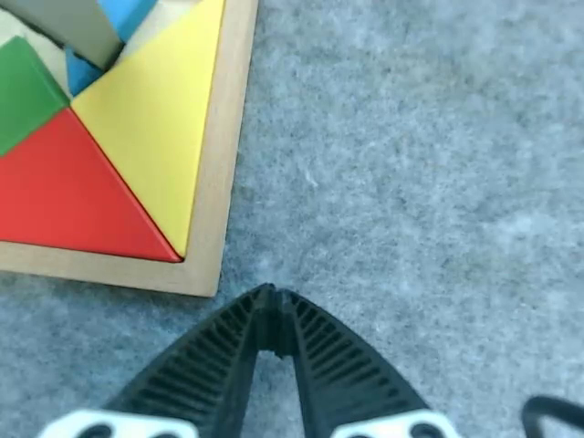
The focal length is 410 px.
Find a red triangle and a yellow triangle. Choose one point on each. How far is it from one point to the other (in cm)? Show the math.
Red triangle: at (66, 198), depth: about 13.7 cm
Yellow triangle: at (142, 111), depth: about 13.9 cm
Difference across the image: about 3.8 cm
Depth difference = 13.9 - 13.7 = 0.2 cm
Total distance = sqrt(difference across the image^2 + depth difference^2) = sqrt(3.8^2 + 0.2^2) = 3.8 cm
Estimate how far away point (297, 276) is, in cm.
13.7
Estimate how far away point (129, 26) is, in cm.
14.8
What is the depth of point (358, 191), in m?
0.139
